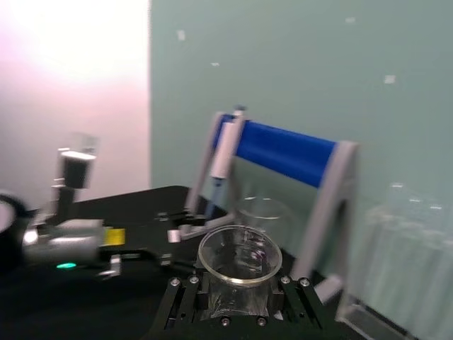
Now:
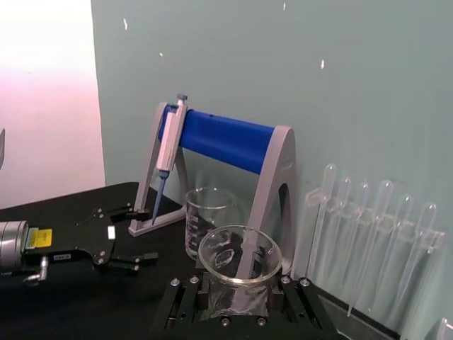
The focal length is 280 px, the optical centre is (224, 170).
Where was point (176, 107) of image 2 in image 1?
[233, 117]
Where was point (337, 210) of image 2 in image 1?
[400, 229]
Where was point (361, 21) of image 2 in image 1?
[437, 36]
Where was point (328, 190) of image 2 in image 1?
[391, 208]
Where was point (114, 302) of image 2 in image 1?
hidden
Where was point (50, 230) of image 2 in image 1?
[123, 230]
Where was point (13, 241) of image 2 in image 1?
[92, 237]
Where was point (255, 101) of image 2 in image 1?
[311, 114]
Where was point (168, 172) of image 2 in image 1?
[221, 180]
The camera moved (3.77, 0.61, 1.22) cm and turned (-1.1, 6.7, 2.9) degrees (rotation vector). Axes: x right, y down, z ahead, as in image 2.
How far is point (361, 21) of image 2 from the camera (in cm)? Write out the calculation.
In image 1: (437, 36)
Lens distortion: small
Corrected for the turn = (437, 36) rotated by (1.1, -6.7, -2.9) degrees = (385, 31)
Shift in x = 385 - 361 = 24 px
Pixels from centre = 385 - 224 = 161 px
Depth = (focal length * move right - pixels from centre * move ahead) / shift = (280 * 3.77 - 161 * 1.22) / 24 = (1055.6 - 196.42) / 24 = 859.18 / 24 = 35.8 cm
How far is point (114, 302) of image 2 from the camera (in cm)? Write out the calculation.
In image 1: hidden, so can't triangulate
Estimated depth: about 41.4 cm
